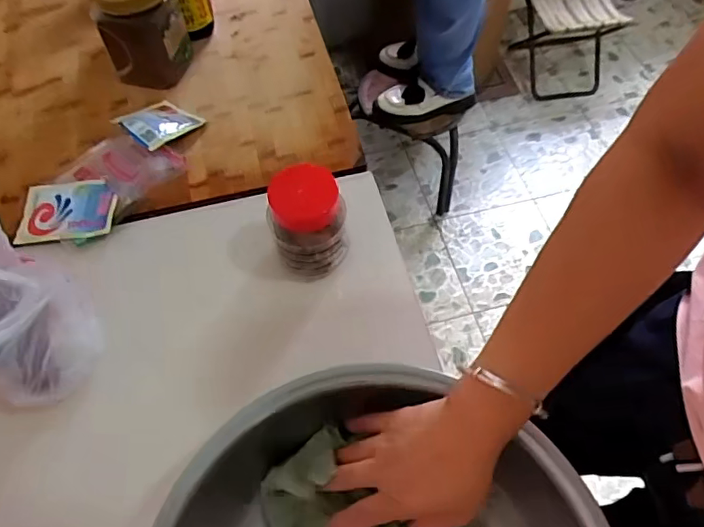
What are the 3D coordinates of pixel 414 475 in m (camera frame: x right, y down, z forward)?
(0.043, 0.148, 0.379)

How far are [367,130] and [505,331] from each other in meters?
1.517

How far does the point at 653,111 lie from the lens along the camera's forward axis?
0.287m

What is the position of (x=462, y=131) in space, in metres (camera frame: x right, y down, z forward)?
(0.354, -0.424, 1.743)

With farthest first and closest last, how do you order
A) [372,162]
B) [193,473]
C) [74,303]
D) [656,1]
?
[656,1] → [372,162] → [74,303] → [193,473]

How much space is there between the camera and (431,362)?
1.914 feet

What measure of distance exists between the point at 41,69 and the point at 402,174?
1074 mm

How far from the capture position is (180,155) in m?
0.708

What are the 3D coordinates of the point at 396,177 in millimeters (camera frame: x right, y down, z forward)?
(138, -267, 1689)

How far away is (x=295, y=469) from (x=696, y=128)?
14.84 inches

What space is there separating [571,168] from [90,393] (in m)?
1.547

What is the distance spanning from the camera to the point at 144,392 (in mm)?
560

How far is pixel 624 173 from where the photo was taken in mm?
304

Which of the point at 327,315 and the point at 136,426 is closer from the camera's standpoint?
the point at 136,426

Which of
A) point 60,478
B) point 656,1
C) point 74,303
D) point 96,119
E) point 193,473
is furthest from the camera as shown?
point 656,1

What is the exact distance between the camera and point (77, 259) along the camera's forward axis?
0.636m

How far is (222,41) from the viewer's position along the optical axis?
86.2cm

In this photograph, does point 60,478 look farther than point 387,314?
No

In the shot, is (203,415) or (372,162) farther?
(372,162)

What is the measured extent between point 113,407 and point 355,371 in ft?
0.902

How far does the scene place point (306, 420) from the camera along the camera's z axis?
49.5 centimetres

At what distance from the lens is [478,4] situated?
1110 millimetres

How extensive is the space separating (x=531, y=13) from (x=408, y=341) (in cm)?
157.8
